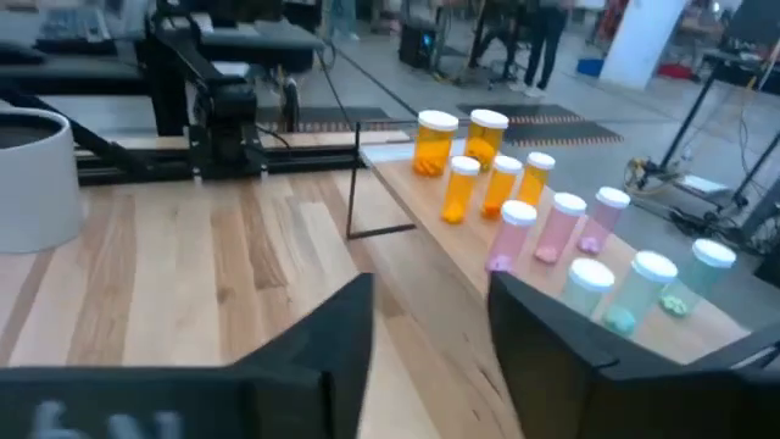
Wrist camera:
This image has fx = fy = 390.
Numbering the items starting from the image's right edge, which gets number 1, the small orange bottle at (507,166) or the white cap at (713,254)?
the white cap
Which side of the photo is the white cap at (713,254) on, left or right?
right
